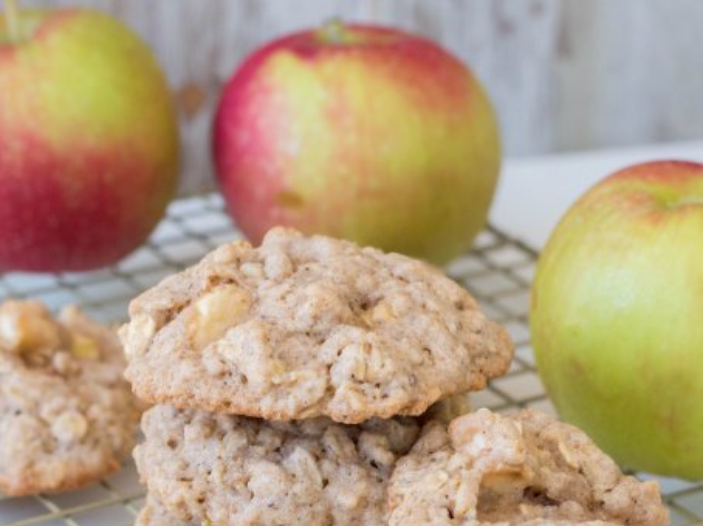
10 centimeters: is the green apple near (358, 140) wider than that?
no
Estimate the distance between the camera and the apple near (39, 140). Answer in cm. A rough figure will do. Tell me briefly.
63 centimeters, roughly.
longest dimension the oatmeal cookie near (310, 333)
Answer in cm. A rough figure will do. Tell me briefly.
Around 7 centimeters long.
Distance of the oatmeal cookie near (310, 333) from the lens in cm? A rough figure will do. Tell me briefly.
It's about 48 centimeters away.
